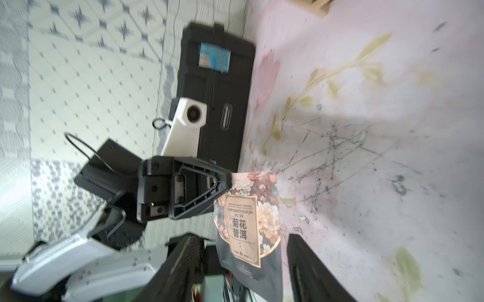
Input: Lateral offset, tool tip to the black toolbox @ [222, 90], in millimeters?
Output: 45 millimeters to the left, more or less.
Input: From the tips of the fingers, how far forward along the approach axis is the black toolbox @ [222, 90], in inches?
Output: 14.6 inches from the fingertips.
